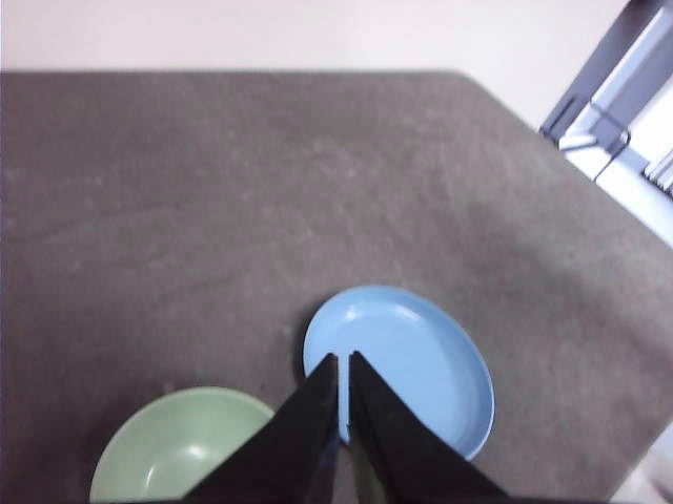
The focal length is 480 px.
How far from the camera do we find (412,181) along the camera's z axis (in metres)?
0.759

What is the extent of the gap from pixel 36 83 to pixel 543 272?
29.05 inches

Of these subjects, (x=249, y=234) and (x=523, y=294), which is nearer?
(x=249, y=234)

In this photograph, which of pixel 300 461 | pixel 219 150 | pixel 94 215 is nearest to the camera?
pixel 300 461

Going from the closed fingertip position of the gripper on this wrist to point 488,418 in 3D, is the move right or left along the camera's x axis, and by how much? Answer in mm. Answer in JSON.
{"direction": "right", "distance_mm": 140}

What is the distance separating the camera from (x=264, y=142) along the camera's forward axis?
0.696m

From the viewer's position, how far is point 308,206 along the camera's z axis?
630 mm

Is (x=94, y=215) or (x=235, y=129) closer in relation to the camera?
(x=94, y=215)

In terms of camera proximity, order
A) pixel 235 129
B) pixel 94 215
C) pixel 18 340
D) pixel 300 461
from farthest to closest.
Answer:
pixel 235 129 > pixel 94 215 > pixel 18 340 > pixel 300 461

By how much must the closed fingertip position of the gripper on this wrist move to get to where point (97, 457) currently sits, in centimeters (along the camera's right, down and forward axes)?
(-18.6, 12.4, 23.6)

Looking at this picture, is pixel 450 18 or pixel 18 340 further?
pixel 450 18

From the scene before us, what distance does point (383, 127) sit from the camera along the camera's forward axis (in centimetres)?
84.8

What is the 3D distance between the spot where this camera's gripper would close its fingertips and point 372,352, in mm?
385

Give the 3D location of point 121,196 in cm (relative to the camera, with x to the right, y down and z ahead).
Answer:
(-24.8, -6.2, 53.5)

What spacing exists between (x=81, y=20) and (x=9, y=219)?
0.302 meters

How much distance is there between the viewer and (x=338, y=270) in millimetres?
570

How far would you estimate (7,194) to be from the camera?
0.487m

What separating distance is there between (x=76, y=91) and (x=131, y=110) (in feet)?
0.237

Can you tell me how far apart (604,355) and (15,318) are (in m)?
0.659

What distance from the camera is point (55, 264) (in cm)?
45.2

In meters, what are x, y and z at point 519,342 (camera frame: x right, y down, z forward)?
(0.216, 0.111, 0.590)

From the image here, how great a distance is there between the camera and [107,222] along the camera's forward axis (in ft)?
1.656

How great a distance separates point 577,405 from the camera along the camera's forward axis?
0.551 metres

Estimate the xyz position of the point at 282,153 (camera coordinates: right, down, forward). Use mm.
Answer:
(-90, -143, 691)

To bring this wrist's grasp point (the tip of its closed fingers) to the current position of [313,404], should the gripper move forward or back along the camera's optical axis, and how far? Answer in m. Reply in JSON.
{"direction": "back", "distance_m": 0.030}

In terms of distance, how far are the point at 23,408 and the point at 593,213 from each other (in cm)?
90.1

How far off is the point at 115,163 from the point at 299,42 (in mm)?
423
